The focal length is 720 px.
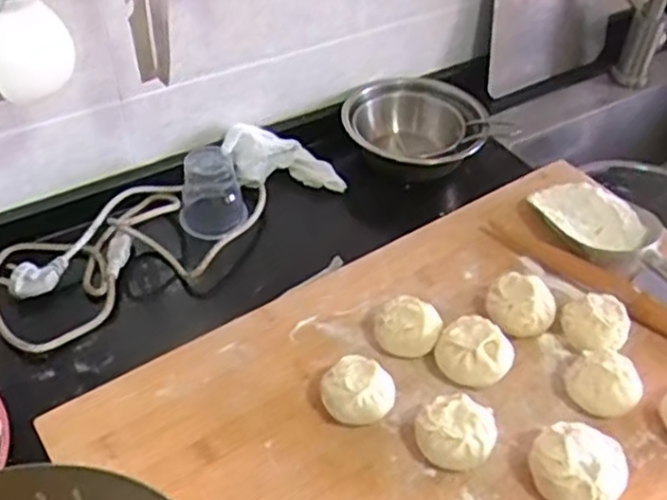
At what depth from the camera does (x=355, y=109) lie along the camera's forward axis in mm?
870

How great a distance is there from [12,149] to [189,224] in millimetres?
190

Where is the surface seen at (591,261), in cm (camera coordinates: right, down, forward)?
(25.2, 1.2, 70.8)

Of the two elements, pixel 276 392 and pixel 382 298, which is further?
pixel 382 298

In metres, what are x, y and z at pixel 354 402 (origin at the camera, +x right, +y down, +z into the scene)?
(0.017, 0.124, 0.586)

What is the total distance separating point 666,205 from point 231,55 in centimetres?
64.2

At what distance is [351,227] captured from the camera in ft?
2.832

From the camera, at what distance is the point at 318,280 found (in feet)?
2.364

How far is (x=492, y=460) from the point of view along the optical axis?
59.1 cm

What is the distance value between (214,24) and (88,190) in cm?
23.0

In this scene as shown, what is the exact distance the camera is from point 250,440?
23.54 inches

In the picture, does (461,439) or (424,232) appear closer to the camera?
(461,439)

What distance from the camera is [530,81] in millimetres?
1018

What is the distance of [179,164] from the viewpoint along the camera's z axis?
2.543 feet

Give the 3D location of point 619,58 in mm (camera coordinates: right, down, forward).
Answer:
(395, -265, 999)

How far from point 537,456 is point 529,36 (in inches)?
23.32

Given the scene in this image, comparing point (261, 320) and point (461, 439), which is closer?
point (461, 439)

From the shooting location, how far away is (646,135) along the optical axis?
1129mm

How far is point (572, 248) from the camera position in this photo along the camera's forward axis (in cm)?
72.1

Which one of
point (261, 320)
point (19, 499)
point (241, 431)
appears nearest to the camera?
point (19, 499)

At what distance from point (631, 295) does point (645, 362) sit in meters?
0.063

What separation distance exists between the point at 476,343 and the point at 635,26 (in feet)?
1.894

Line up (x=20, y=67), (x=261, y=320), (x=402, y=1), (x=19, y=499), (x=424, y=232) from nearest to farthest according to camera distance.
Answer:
1. (x=19, y=499)
2. (x=20, y=67)
3. (x=261, y=320)
4. (x=424, y=232)
5. (x=402, y=1)
